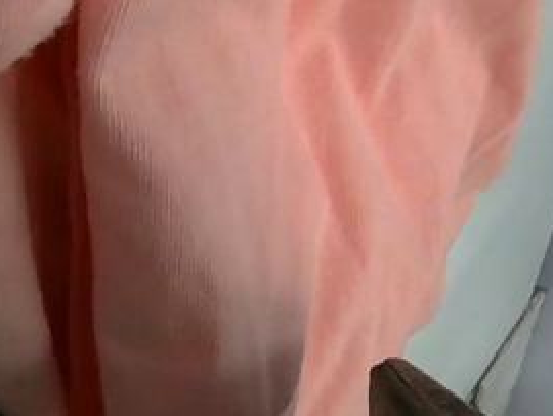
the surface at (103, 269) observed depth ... 11 cm
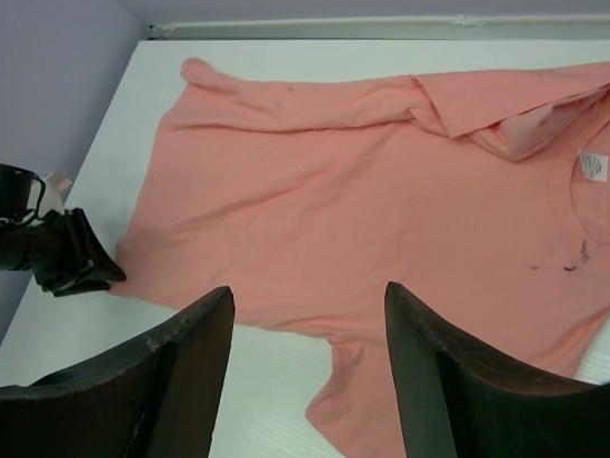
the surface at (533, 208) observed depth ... 42 cm
